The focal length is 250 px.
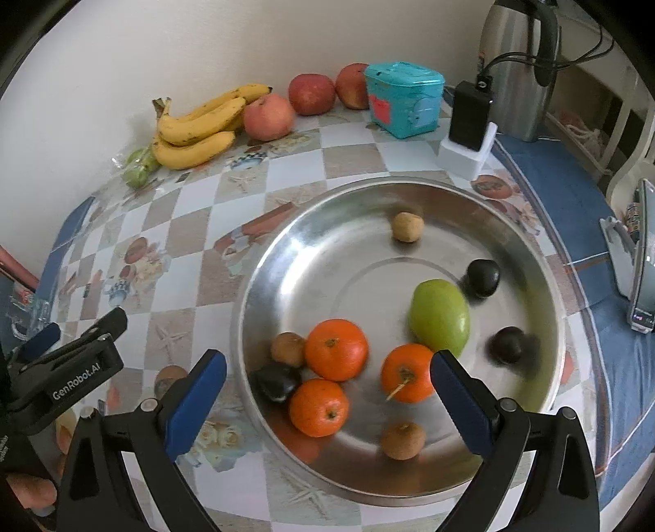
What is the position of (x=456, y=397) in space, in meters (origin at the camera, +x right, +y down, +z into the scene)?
(0.049, 0.044, 0.079)

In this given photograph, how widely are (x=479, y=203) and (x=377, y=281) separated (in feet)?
0.352

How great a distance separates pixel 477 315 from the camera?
0.163m

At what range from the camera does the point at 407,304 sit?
178mm

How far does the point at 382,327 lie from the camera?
174 millimetres

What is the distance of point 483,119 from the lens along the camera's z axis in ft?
0.532

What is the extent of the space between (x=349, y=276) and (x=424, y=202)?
0.089m

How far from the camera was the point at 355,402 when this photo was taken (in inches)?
6.03

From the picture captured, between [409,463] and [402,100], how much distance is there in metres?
0.329

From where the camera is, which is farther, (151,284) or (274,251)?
(151,284)

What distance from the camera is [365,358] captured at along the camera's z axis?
0.144m

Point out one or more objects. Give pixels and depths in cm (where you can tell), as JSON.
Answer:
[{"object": "steel kettle", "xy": [520, 70]}, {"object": "teal box", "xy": [403, 98], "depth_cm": 21.2}, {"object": "small brown fruit", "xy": [289, 349], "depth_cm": 15.6}, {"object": "green mango", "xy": [440, 319], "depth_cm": 13.6}, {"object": "dark fruit", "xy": [276, 382], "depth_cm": 13.8}, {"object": "steel tray", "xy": [528, 262], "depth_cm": 14.4}]

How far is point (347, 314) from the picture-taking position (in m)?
0.182

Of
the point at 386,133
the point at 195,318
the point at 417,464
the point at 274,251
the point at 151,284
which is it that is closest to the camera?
the point at 417,464

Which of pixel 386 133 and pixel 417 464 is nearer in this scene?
pixel 417 464

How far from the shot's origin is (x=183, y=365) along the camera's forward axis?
0.185 m

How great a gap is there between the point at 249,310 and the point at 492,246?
19.4 centimetres

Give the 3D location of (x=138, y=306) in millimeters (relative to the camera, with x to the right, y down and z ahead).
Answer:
(-211, 28, 223)
